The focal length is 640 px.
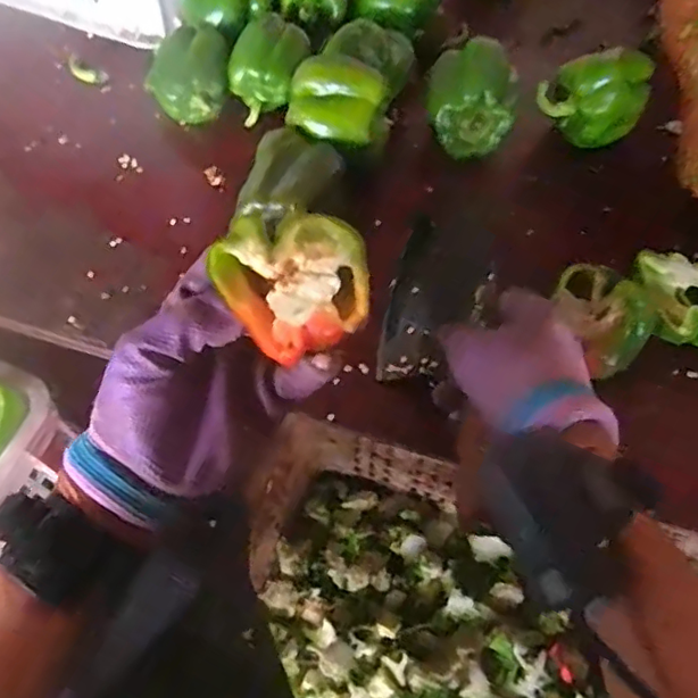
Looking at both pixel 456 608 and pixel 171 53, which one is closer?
pixel 171 53

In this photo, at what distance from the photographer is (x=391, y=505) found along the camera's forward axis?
0.734 metres

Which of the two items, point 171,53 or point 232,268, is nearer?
point 232,268

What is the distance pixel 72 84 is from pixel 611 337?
1.615 feet

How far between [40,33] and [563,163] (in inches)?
19.91

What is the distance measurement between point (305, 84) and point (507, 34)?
0.334 meters

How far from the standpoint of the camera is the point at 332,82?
17.88 inches

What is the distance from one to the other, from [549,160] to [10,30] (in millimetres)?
518

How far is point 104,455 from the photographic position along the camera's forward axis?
11.02 inches

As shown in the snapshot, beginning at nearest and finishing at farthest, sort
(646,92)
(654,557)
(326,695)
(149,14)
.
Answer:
(654,557), (646,92), (149,14), (326,695)

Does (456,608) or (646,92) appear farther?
(456,608)

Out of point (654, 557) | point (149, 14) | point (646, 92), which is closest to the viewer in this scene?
point (654, 557)

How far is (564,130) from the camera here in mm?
533

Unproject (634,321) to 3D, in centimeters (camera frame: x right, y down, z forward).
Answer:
(16.9, -1.6, 37.7)

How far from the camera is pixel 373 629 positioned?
635mm

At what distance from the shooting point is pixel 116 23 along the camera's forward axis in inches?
23.59

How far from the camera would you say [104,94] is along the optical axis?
0.556 metres

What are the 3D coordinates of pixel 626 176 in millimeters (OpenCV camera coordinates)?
(231, -143, 529)

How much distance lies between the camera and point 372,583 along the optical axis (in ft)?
2.234

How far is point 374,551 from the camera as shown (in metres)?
0.702

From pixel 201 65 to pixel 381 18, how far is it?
0.167 m

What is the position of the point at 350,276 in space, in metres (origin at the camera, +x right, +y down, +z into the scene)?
(0.001, -0.030, 0.266)

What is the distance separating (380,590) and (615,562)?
461 mm
